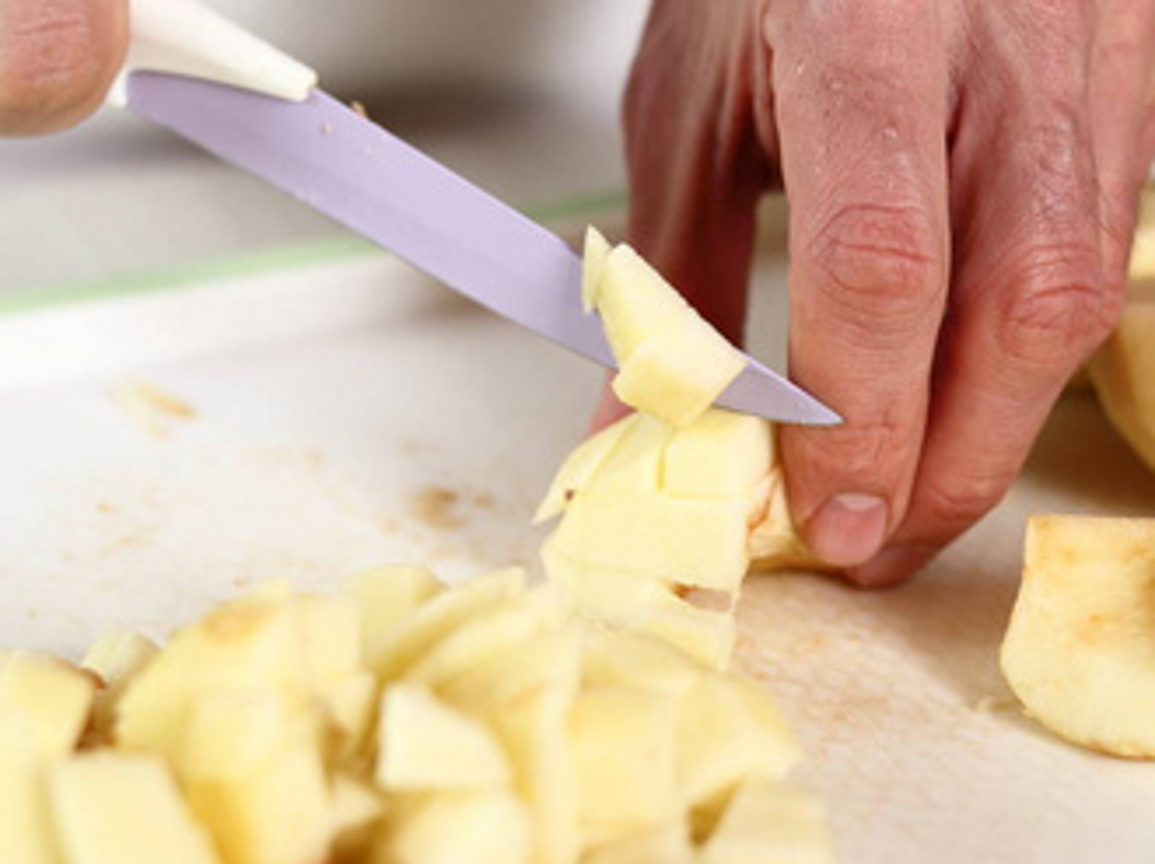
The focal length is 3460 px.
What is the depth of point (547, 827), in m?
0.418
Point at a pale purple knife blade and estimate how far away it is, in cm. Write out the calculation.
Location: (414, 215)
Edge pixels: (134, 75), (820, 425)
Size in pixels = √((820 - 134)² + (425 - 75)²) = 770 px
Real size ≈ 11.2 cm
Distance = focal length × real size / size in pixels = 3460 × 11.2 / 770 = 50.3 cm
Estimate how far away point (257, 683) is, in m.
0.413
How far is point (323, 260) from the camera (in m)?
0.592
